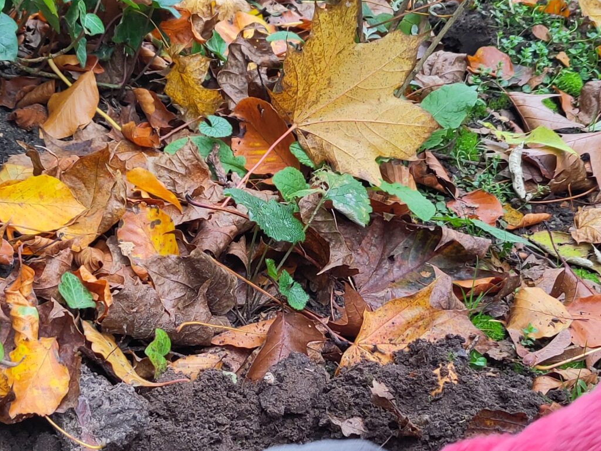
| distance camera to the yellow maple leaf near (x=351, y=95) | 39 inches |
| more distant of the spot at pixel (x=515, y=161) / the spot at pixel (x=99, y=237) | The spot at pixel (x=515, y=161) |
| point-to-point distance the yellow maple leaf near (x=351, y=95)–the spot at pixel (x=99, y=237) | 9 inches |
